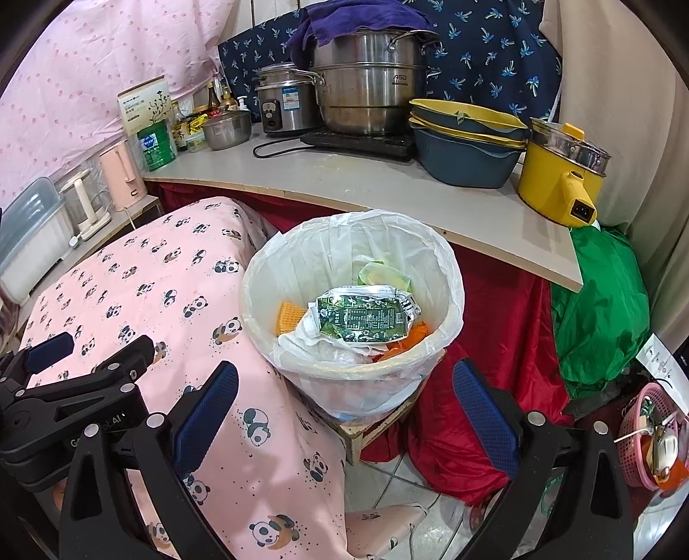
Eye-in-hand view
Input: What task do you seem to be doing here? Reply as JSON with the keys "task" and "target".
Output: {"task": "handling or throwing away rubbish", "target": "lined waste bin"}
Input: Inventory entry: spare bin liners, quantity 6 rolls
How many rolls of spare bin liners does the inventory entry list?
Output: The entry lists 6 rolls of spare bin liners.
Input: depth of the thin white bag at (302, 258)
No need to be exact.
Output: ~394 millimeters
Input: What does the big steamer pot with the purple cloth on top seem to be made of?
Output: Shiny metal, likely stainless steel
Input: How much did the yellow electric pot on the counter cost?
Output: Can't tell from the photo
